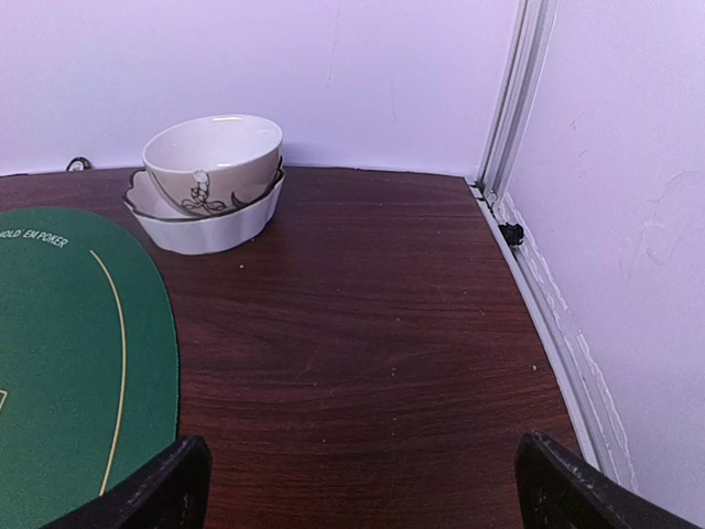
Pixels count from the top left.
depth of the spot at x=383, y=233 approx. 327 mm
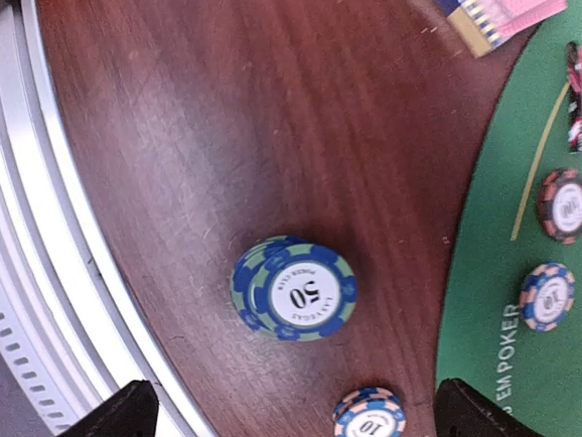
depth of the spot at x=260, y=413 approx. 172 mm
